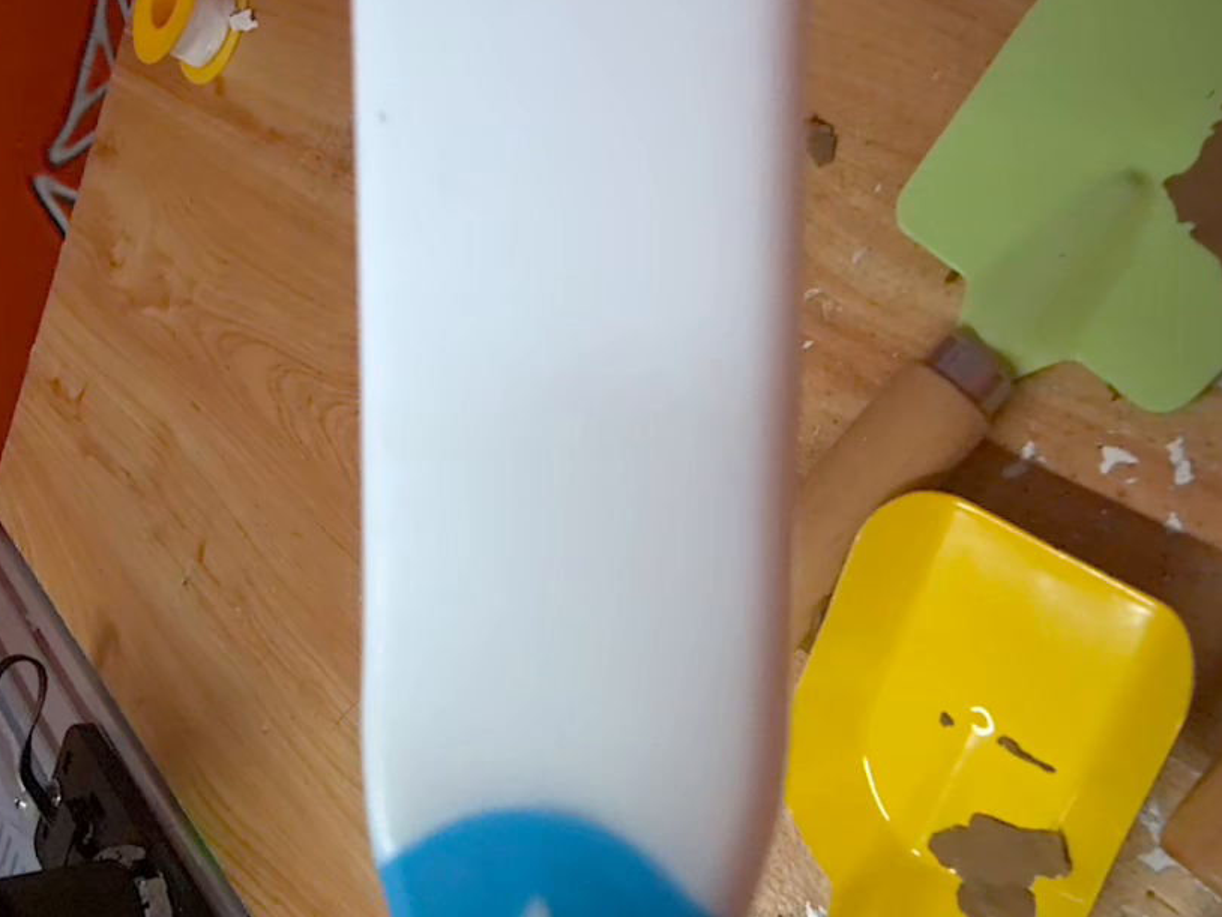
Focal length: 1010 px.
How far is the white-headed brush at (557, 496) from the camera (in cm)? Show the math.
True span ≈ 2.7 cm
Endpoints: (364, 496), (785, 496)
Span in the image = 785 - 364 = 421 px
Depth = focal length × true span / span in the image = 1010 × 2.7 / 421 = 6.5 cm
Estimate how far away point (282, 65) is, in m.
0.43
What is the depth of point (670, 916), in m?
0.07
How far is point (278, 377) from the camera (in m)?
0.41
